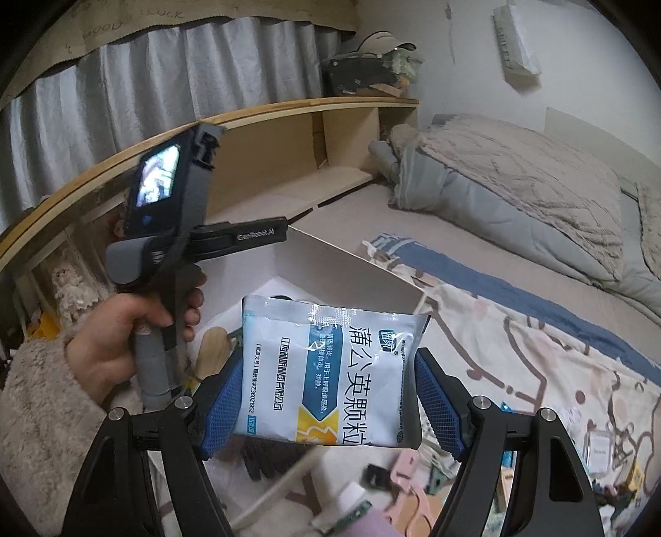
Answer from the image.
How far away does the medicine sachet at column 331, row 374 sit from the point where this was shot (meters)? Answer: 0.102 metres, roughly.
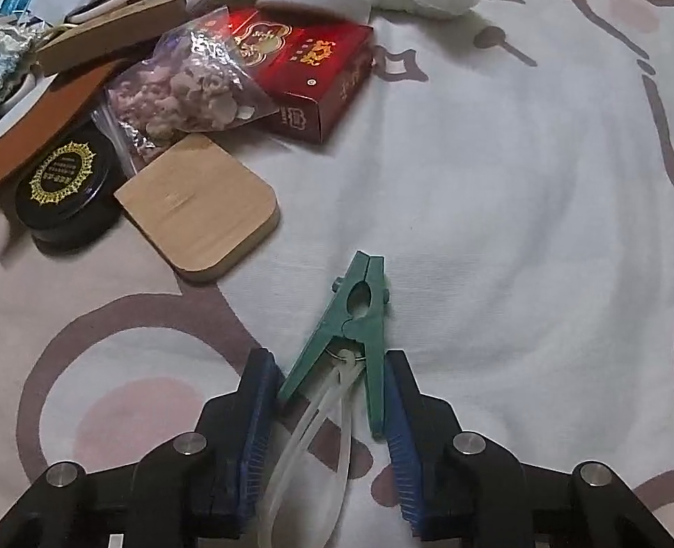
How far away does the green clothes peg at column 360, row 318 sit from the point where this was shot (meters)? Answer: 0.126 metres, roughly.
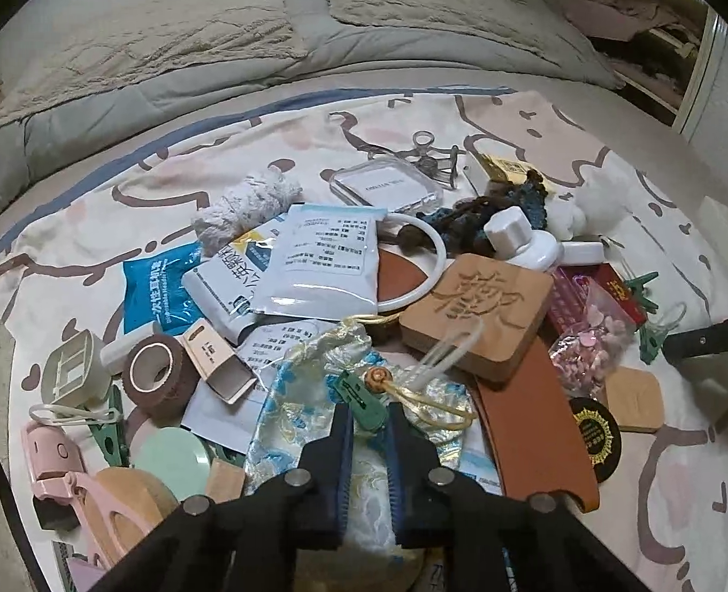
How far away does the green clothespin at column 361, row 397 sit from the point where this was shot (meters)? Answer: 0.125 metres, roughly.
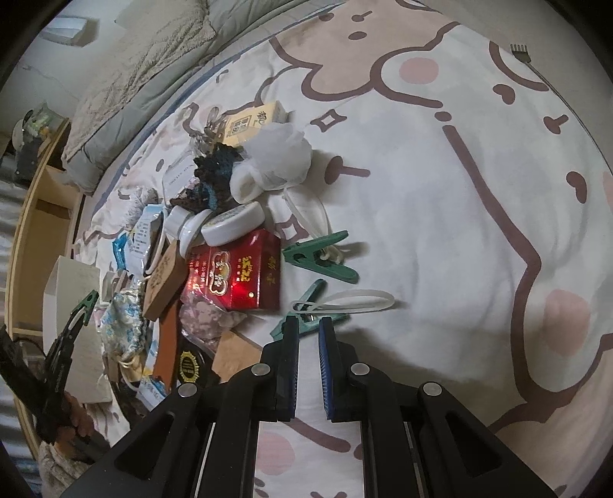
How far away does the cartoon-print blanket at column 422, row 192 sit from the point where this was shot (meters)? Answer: 0.135 metres, roughly.
